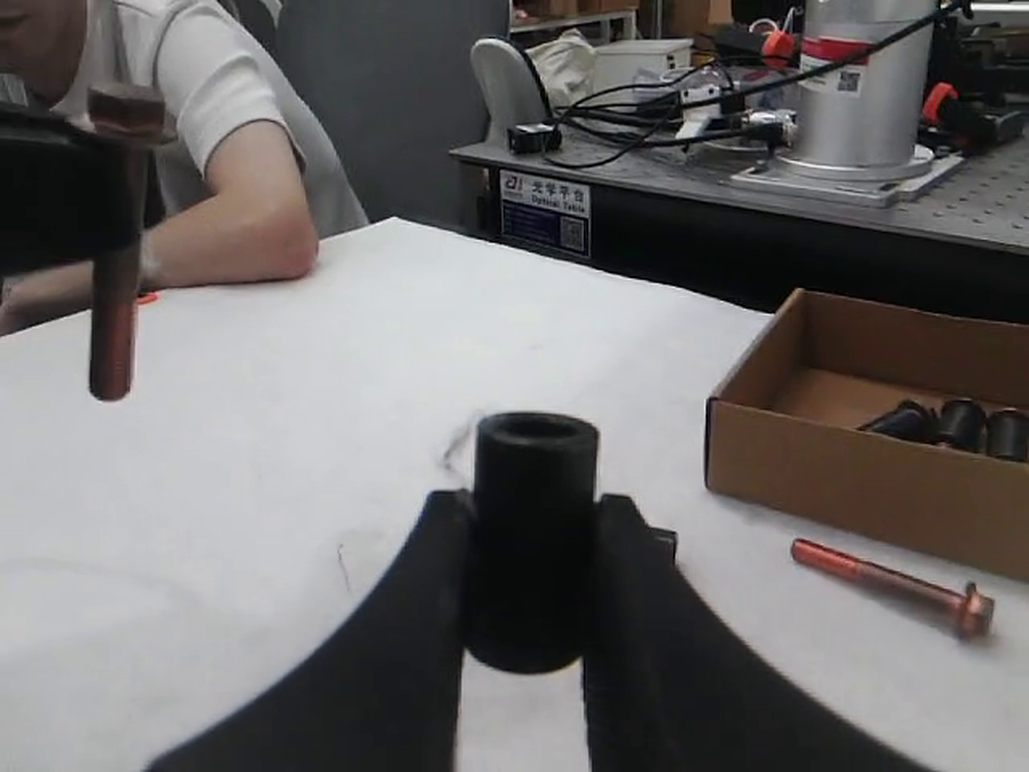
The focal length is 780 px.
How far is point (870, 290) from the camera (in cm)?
54.4
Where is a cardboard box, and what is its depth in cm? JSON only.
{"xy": [852, 484], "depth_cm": 32.4}
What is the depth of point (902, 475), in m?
0.311
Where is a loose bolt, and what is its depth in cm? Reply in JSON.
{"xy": [893, 584], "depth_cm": 29.5}
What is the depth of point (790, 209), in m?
0.568
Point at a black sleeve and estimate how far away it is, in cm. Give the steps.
Pixel: (532, 484)
Opposite edges: (522, 672), (535, 412)
Apparent span = √((535 - 522)² + (672 - 412)²) = 260 px
True span ≈ 3.4 cm
Distance from the camera = focal length × true span / apparent span = 780 × 3.4 / 260 = 10.2 cm
